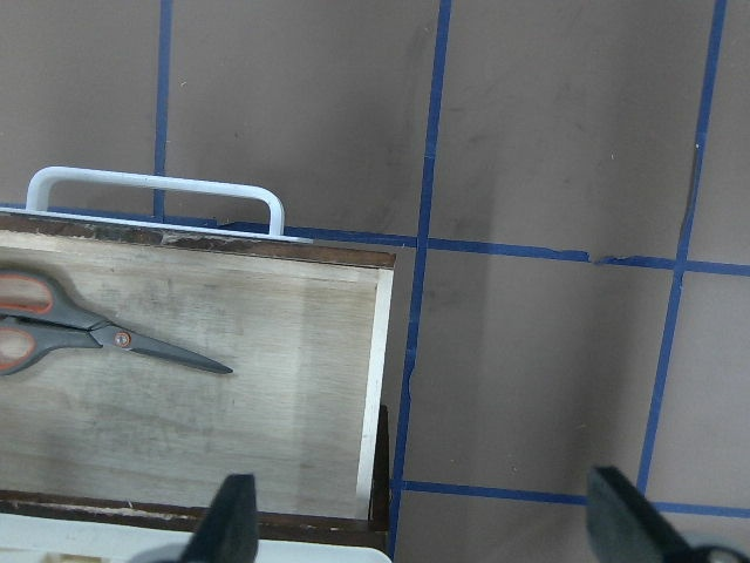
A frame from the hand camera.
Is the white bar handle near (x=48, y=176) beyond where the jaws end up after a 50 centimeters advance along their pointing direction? No
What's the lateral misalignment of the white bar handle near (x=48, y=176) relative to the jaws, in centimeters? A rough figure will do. For the white bar handle near (x=48, y=176): 23 centimeters left.
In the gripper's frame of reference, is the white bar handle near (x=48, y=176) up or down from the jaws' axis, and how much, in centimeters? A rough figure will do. For the arm to point straight at the white bar handle near (x=48, y=176), its up/down shift in the gripper's own frame is 11 centimeters up.
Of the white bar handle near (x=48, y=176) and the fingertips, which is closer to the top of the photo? The white bar handle near (x=48, y=176) is nearer the top of the photo than the fingertips.
